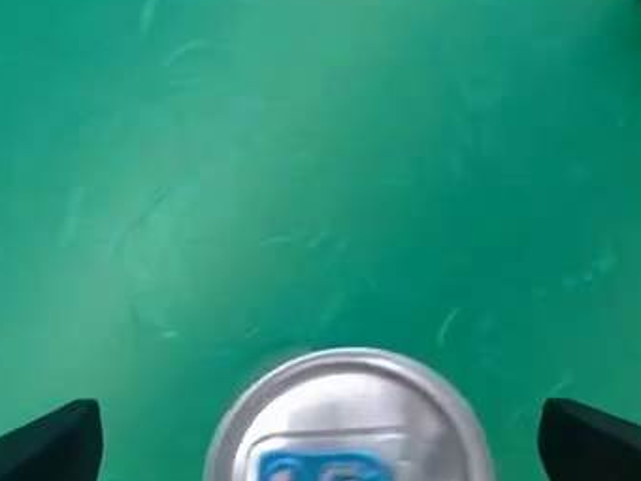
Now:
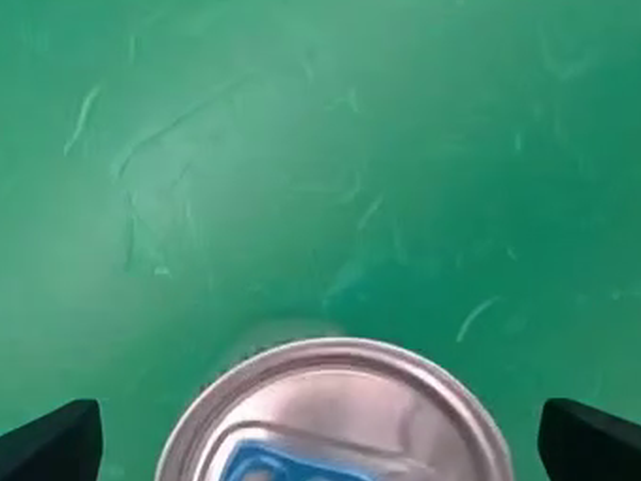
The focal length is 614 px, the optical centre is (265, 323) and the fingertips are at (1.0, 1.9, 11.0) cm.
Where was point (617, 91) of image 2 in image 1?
[532, 107]
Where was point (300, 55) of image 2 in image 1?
[252, 127]
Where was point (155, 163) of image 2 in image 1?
[144, 240]
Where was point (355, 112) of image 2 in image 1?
[308, 167]
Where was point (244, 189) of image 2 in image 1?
[225, 249]
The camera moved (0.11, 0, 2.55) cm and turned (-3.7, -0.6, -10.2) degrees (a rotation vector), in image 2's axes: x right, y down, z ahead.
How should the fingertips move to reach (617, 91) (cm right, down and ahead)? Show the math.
Same point in image 1: (532, 107)
Lens distortion: small
Corrected for the turn = (532, 107) rotated by (3.7, 0.6, 10.2) degrees = (584, 114)
Shift in x = 584 - 617 = -33 px
Pixels from centre = 584 - 265 = 319 px
Depth = (focal length · move right - pixels from centre · move ahead) / shift = (614 · 0.11 - 319 · 2.55) / (-33) = (67.54 - 813.45) / (-33) = -745.91 / (-33) = 22.6 cm
Right of the camera ≈ 13.1 cm
Down from the camera ≈ -8.7 cm
Offset = (right, down, depth) - fingertips = (13.1, -8.7, 22.6) - (1.0, 1.9, 11.0) = (12.1, -10.6, 11.6) cm
Would the fingertips close on that exact spot? no
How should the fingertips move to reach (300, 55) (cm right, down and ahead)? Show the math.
Same point in image 1: (252, 127)
Lens distortion: small
Corrected for the turn = (252, 127) rotated by (3.7, 0.6, 10.2) degrees = (297, 84)
Shift in y = 84 - 55 = 29 px
Pixels from centre = 84 - 323 = -239 px
Depth = (focal length · move down - pixels from centre · move ahead) / shift = (614 · 0 - (-239) · 2.55) / 29 = (0 - (-609.45)) / 29 = 609.45 / 29 = 21.0 cm
Right of the camera = (x - centre x) · depth / focal length = (300 - 265) · 21.0 / 614 = 1.2 cm
Down from the camera = (y - centre y) · depth / focal length = (55 - 323) · 21.0 / 614 = -9.2 cm
Offset = (right, down, depth) - fingertips = (1.2, -9.2, 21.0) - (1.0, 1.9, 11.0) = (0.2, -11.1, 10.0) cm
Would the fingertips close on that exact spot? no
